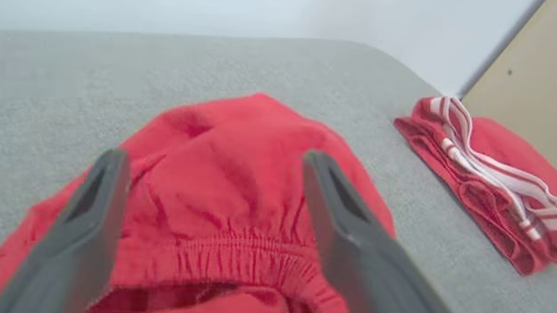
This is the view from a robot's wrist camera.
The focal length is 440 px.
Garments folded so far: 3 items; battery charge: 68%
(1) What's farther from the viewpoint: the spot at pixel (517,38) or the elastic waistband at pixel (207,254)?
Solution: The spot at pixel (517,38)
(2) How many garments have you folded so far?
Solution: 3 items
(3) Does the spot at pixel (181,188) sit beyond the 11 cm mark from the camera?
Solution: Yes
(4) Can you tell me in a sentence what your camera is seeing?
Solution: A crumpled red garment lies between two dark gripper fingers on a grey surface, with a folded red cloth with white stripes off to the right.
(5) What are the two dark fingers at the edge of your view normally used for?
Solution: Gripping and picking things up
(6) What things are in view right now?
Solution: Red garment, folded striped red fabric, grey surface, gripper fingers
